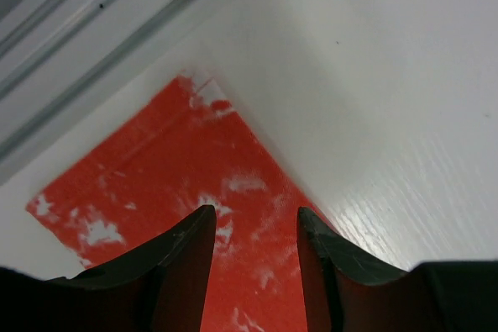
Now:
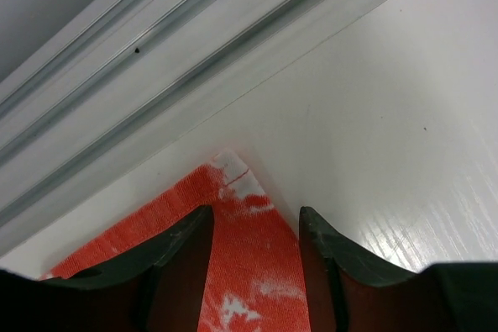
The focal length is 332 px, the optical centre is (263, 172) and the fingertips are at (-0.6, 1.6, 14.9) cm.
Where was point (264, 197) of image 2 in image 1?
[226, 101]
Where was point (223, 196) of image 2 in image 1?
[193, 104]
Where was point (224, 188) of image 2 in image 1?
[194, 96]
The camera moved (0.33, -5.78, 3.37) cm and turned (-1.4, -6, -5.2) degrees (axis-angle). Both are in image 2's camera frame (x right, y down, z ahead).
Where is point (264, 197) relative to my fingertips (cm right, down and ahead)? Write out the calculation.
Same point in image 1: (226, 101)
Lens distortion: small
Without the rotation = (226, 101) rotated by (1.4, 6, 5.2) degrees = (268, 91)
Disparity in y = 91 - 197 = -106 px
Pixels from centre = 91 - 172 = -81 px
Depth = (focal length · move down - pixels from centre · move ahead) / disparity = (332 · (-5.78) - (-81) · 3.37) / (-106) = (-1918.96 - (-272.97)) / (-106) = -1645.99 / (-106) = 15.5 cm
Right of the camera = (x - centre x) · depth / focal length = (264 - 263) · 15.5 / 332 = 0.0 cm
Down from the camera = (y - centre y) · depth / focal length = (197 - 172) · 15.5 / 332 = 1.2 cm
From the fingertips = (right, down, depth) - fingertips = (0.0, 1.2, 15.5) - (-0.6, 1.6, 14.9) = (0.6, -0.4, 0.6) cm
Between the fingers? maybe
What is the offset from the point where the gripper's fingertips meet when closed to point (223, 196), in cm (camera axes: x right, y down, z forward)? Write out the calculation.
Same point in image 1: (193, 104)
Lens distortion: small
Without the rotation = (193, 104) rotated by (1.4, 6, 5.2) degrees = (235, 92)
Disparity in y = 92 - 196 = -104 px
Pixels from centre = 92 - 172 = -80 px
Depth = (focal length · move down - pixels from centre · move ahead) / disparity = (332 · (-5.78) - (-80) · 3.37) / (-104) = (-1918.96 - (-269.6)) / (-104) = -1649.36 / (-104) = 15.9 cm
Right of the camera = (x - centre x) · depth / focal length = (223 - 263) · 15.9 / 332 = -1.9 cm
Down from the camera = (y - centre y) · depth / focal length = (196 - 172) · 15.9 / 332 = 1.1 cm
From the fingertips = (right, down, depth) - fingertips = (-1.9, 1.1, 15.9) - (-0.6, 1.6, 14.9) = (-1.3, -0.5, 1.0) cm
Between the fingers? maybe
